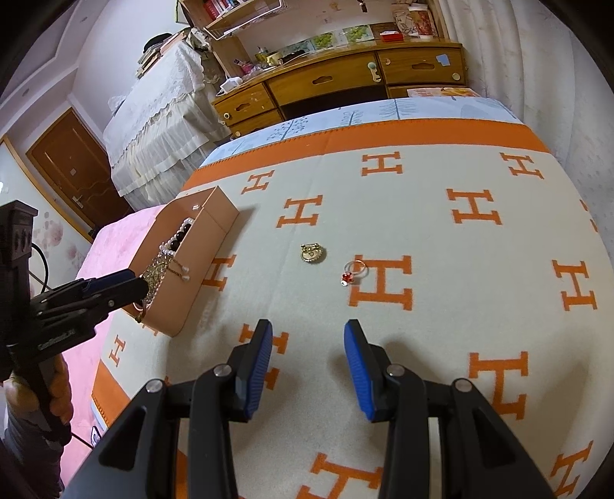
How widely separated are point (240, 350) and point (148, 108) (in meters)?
1.740

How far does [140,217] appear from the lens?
865mm

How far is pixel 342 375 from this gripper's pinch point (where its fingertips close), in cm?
4.3

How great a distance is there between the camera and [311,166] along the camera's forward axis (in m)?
0.287

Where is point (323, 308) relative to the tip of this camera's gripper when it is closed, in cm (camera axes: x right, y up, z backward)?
(1.1, 0.4, -4.3)

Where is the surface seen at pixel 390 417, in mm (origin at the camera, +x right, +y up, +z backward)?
(28, -51, -64)

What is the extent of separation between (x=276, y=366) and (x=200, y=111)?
136.1cm

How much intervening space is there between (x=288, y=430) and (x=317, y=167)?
28.1cm

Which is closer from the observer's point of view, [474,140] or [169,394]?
[169,394]

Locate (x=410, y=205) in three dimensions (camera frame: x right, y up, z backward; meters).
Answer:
(0.092, 0.054, -0.193)

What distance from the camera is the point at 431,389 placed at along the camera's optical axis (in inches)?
2.73

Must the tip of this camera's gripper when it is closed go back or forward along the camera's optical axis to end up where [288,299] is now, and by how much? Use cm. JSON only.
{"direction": "forward", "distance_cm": 5.9}

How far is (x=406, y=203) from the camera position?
0.196 m

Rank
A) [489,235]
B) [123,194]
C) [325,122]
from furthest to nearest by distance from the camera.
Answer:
[123,194] → [325,122] → [489,235]

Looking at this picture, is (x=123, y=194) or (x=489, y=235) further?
(x=123, y=194)

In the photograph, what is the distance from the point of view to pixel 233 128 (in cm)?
106.1

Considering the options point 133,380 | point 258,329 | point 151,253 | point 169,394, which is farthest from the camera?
point 151,253

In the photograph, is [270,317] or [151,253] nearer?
[270,317]

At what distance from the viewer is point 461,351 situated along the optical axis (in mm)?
116

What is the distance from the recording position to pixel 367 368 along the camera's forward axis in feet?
0.262

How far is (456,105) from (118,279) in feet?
1.727

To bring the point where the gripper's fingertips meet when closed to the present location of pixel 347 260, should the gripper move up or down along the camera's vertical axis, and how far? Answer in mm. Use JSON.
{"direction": "up", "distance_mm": 40}

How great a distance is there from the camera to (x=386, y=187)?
21.6cm

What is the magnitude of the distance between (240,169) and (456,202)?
337mm

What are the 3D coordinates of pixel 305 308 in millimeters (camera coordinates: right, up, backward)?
(-2, -33, -178)

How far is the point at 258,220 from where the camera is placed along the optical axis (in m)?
0.263
